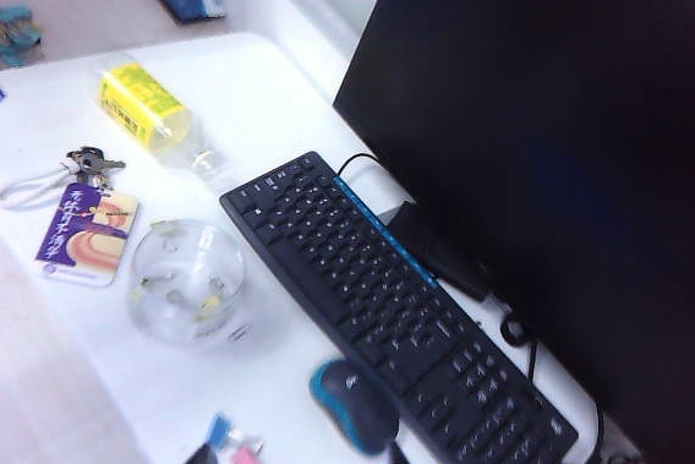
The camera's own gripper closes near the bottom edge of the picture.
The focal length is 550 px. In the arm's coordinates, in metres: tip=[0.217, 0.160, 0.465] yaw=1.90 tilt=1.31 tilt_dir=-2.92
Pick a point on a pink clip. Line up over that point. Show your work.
Pink clip: at (246, 462)
Where the gripper would land: below the picture
Error right in the picture ≈ 0.063 m
Error up in the picture ≈ 0.136 m
Picture right, in the arm's axes = (cos(yaw), sin(yaw)) = (cos(1.90), sin(1.90)) = (-0.323, 0.946)
Picture up, in the arm's axes = (-sin(yaw), cos(yaw)) = (-0.946, -0.323)
Move = error right · picture right + error up · picture up = 0.063 · (-0.323, 0.946) + 0.136 · (-0.946, -0.323) = (-0.149, 0.016) m
New position = tip + move = (0.217, 0.160) + (-0.149, 0.016) = (0.068, 0.176) m
Length of the move = √((-0.149)² + 0.016²) = 0.150 m
Lined up to begin with (within 0.02 m)? 0.150 ≥ 0.02, so no
